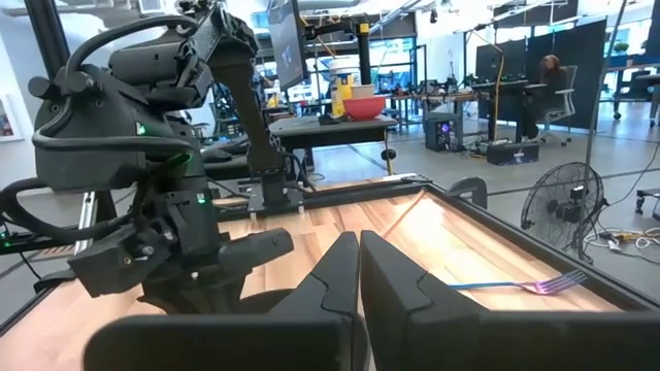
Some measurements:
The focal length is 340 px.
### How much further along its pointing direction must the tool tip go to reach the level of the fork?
about 240 mm

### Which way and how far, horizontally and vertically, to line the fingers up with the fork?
251 mm to the right, 201 mm down

